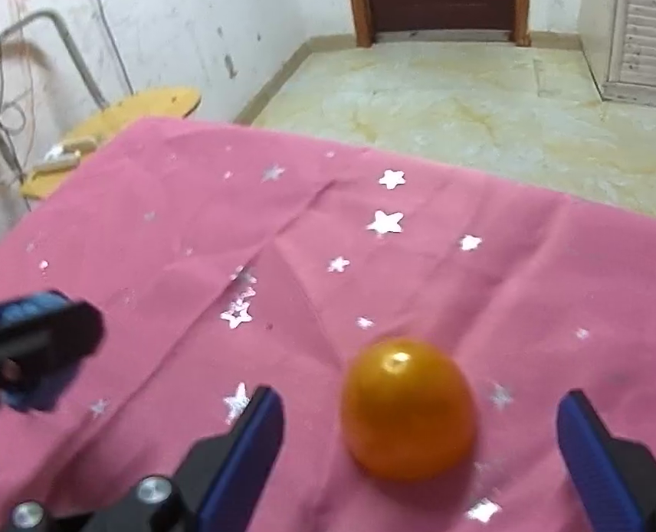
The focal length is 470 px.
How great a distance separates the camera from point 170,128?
32.3cm

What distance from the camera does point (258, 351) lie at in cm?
17.1

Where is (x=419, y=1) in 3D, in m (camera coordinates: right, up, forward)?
(0.416, 1.380, 2.149)

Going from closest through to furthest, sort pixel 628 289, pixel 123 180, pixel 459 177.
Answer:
pixel 628 289
pixel 459 177
pixel 123 180

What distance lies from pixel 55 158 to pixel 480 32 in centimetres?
211.4

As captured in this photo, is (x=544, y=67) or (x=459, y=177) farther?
(x=544, y=67)

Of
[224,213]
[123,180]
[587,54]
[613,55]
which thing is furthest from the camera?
[587,54]

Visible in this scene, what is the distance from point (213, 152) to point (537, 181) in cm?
129.4

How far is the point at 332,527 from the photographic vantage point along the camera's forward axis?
0.122 metres

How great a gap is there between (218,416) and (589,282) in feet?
0.473

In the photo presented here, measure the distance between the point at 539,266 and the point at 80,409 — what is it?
0.638ft

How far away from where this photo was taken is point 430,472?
124mm

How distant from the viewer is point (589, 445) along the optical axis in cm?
8.3

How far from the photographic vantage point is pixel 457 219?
0.639ft

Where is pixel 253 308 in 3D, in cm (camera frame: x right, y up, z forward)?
(-3.0, -1.7, 18.6)

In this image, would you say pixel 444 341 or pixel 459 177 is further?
pixel 459 177

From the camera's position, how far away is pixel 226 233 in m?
0.223

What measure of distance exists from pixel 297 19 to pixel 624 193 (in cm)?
191.6

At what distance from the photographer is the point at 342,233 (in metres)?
0.204

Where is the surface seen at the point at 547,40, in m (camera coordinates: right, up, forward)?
(1.071, 1.182, 2.036)

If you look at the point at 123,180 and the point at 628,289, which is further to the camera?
the point at 123,180

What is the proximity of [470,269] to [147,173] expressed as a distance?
8.43 inches

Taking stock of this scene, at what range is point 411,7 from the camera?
2184 millimetres
